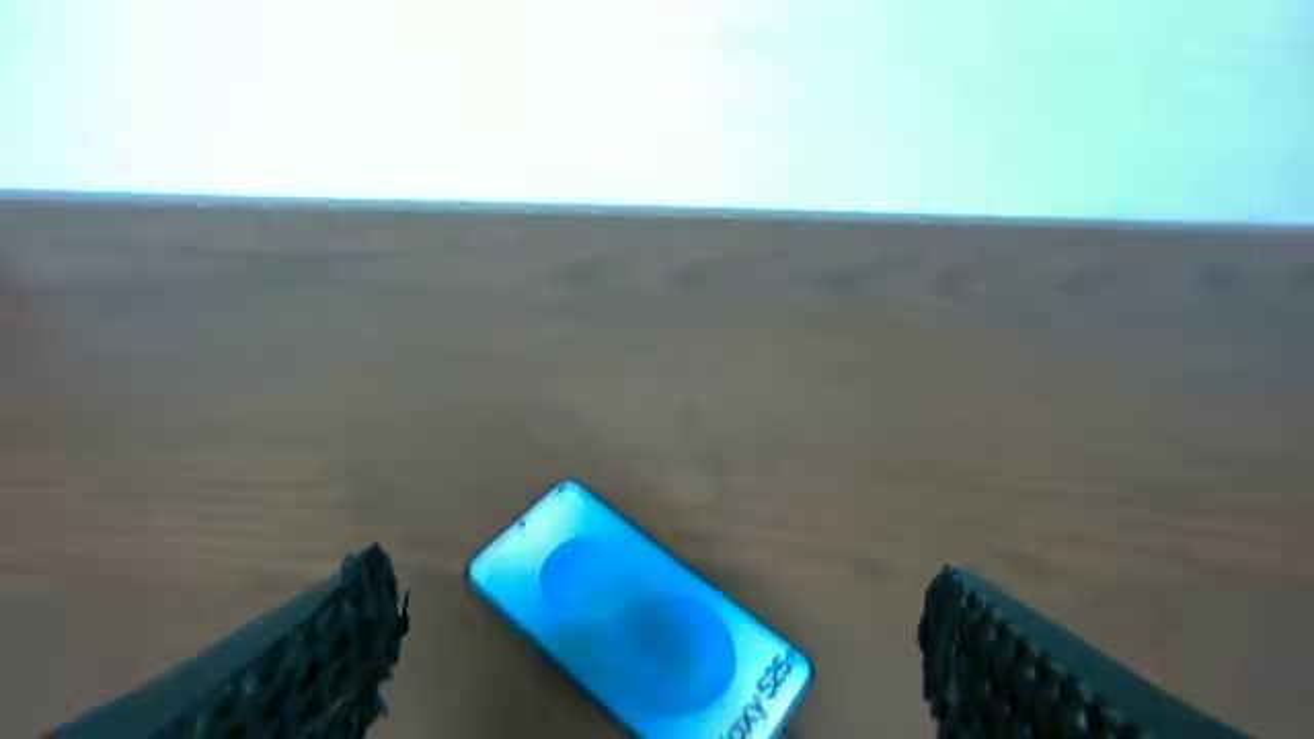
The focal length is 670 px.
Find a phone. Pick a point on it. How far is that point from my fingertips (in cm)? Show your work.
Where the fingertips would meet: pixel (655, 606), depth ≈ 9.5 cm
Phone: pixel (660, 645), depth ≈ 29.6 cm
Forward = object depth - fingertip depth = 29.6 - 9.5 = 20.1 cm
Right of the fingertips ≈ 0.0 cm
Down from the fingertips ≈ 8.9 cm
Total distance = sqrt(forward^2 + right^2 + down^2) = sqrt(20.1^2 + 0.0^2 + 8.9^2) = 22.0 cm
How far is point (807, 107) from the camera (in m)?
0.529
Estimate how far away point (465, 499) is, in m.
0.356
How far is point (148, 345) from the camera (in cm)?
42.6
